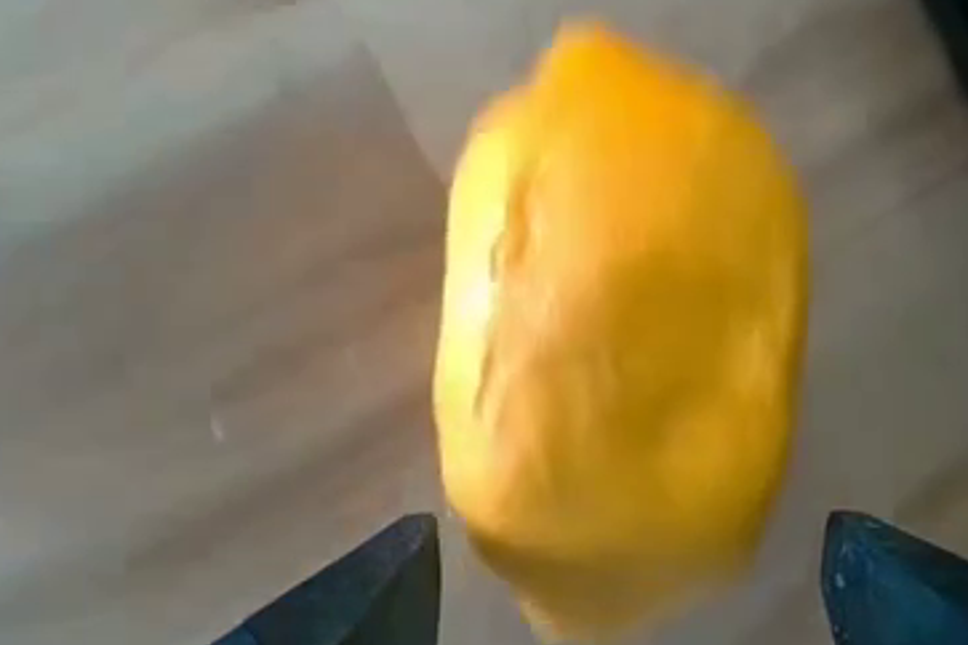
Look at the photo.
> To grasp the yellow lemon, what opening width is needed? Measure in inches. Number only.
1.7
> Before I go further, how long is the yellow lemon? Measure in inches. Number only.
3.0
> Estimate the distance between the camera and the yellow lemon. Measure in inches. Number only.
4.0
